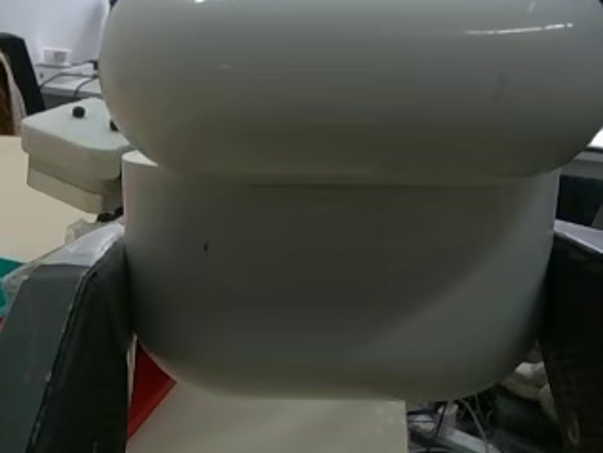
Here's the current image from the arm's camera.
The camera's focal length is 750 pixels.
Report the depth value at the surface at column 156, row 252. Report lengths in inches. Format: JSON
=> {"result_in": 3.5}
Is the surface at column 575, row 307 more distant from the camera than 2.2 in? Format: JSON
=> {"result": true}
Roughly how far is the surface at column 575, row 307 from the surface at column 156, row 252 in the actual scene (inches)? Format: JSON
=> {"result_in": 1.9}
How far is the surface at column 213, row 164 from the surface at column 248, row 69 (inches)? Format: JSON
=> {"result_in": 0.5}
